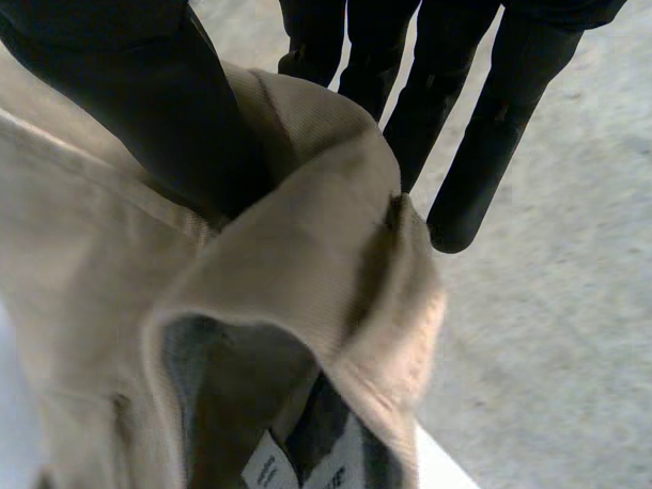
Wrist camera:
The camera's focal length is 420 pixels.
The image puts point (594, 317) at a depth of sixty-five centimetres.
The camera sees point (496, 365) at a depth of seventy centimetres.
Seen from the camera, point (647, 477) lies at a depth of sixty-three centimetres.
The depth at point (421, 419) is seventy-six centimetres.
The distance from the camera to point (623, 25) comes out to sixty-two centimetres.
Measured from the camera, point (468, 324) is seventy-two centimetres away.
